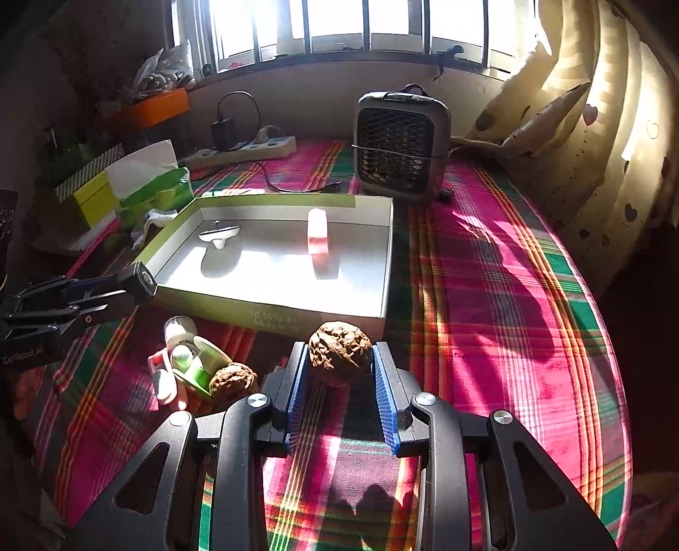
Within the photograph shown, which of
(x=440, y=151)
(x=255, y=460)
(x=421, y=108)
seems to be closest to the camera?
(x=255, y=460)

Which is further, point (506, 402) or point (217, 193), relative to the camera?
point (217, 193)

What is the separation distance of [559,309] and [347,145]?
1.586ft

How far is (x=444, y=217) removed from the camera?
0.932 feet

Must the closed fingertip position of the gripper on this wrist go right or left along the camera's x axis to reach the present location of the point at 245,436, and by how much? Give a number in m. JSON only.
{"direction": "left", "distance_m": 0.027}

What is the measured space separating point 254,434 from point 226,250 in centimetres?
22.7

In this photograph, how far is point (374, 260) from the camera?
0.768 feet

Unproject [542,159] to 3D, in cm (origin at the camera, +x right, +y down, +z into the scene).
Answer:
(44.3, -27.2, 38.6)

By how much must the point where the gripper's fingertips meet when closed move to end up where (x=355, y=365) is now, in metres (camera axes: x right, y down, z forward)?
(0.007, -0.002, -0.021)

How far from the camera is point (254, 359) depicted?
17.3 cm

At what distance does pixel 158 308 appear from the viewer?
0.684ft

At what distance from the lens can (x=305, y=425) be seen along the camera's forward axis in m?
0.141

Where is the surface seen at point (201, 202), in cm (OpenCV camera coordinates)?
(-17.1, -10.4, 28.6)

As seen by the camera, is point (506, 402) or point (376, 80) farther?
point (376, 80)

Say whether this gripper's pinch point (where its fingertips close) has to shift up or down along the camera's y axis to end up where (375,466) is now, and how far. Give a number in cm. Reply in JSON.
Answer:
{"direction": "down", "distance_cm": 6.6}

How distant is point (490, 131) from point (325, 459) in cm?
59.6

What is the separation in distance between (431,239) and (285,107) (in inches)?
20.80

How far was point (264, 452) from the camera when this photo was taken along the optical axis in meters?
0.065

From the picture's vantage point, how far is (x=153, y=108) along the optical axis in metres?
0.410

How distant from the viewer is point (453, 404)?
0.142 m

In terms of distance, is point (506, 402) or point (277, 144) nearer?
point (506, 402)

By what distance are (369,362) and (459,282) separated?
0.140 meters

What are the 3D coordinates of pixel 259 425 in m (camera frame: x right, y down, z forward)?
(-0.024, 0.044, 0.070)

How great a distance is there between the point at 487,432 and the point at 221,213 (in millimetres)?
329

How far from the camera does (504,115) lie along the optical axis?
0.364 meters

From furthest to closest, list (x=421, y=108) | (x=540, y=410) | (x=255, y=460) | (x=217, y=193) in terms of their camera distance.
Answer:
1. (x=217, y=193)
2. (x=421, y=108)
3. (x=540, y=410)
4. (x=255, y=460)

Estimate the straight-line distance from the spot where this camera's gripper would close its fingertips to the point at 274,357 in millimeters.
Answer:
65
